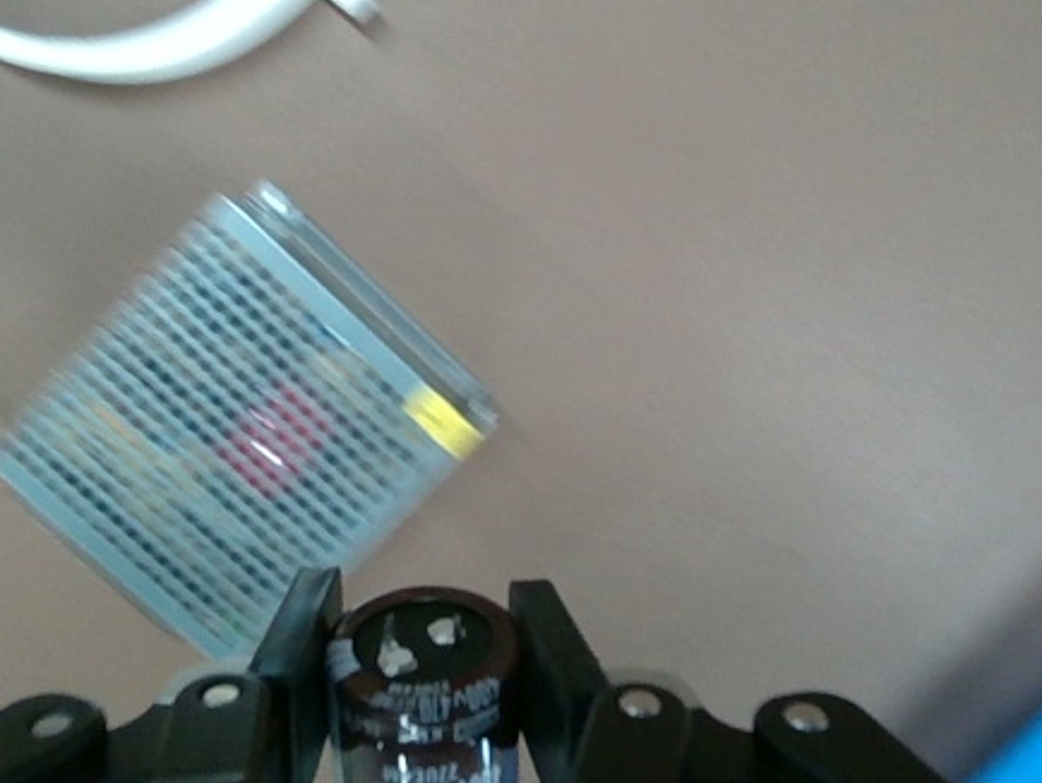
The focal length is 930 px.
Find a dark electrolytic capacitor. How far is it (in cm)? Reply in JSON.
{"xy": [423, 656], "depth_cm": 13.7}
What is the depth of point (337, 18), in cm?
29.5
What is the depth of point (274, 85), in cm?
29.7
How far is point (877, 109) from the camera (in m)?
0.30
